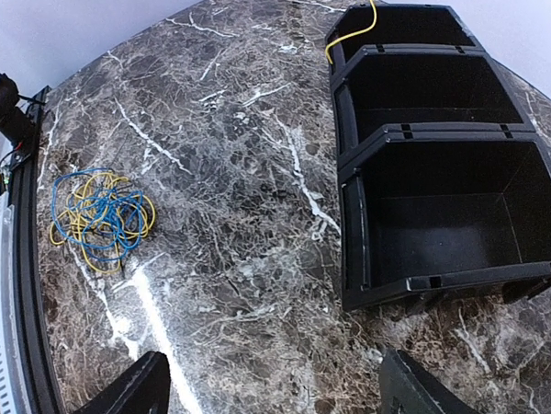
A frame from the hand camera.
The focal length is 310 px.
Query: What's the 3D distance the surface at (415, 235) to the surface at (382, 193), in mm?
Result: 48 millimeters
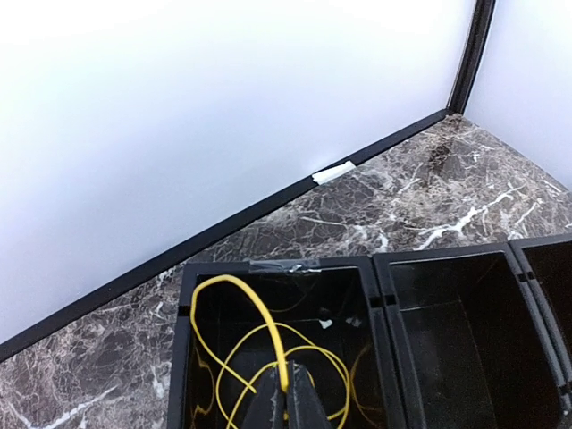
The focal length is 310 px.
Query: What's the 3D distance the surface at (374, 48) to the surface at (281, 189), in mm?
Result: 212 millimeters
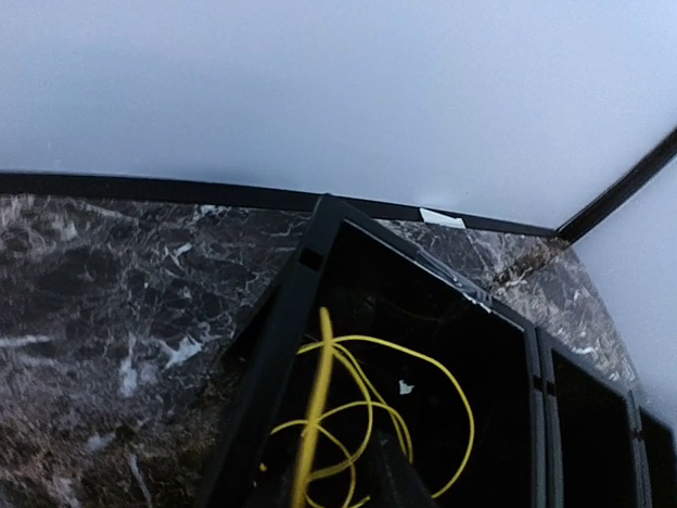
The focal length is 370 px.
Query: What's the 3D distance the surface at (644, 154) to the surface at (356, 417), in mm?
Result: 621 millimeters
